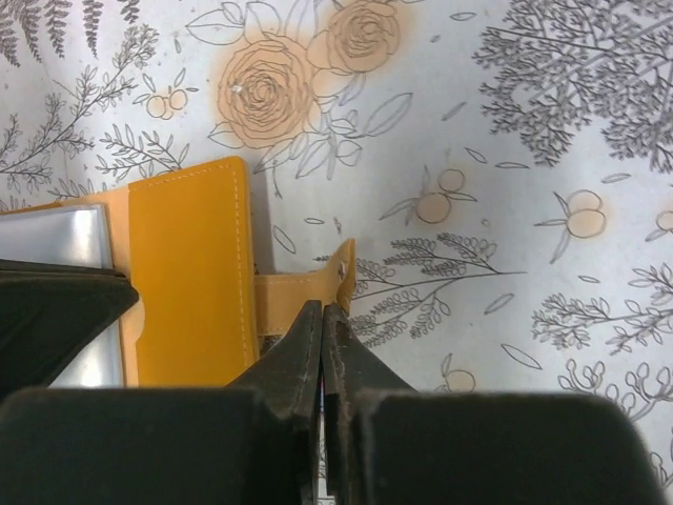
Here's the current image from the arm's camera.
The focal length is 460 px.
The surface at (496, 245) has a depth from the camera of 15.1 centimetres.
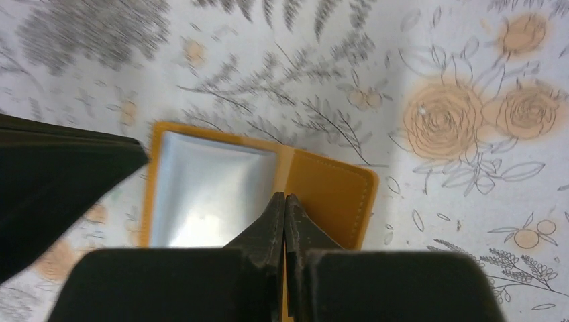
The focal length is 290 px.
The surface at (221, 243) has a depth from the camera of 18.8 centimetres.
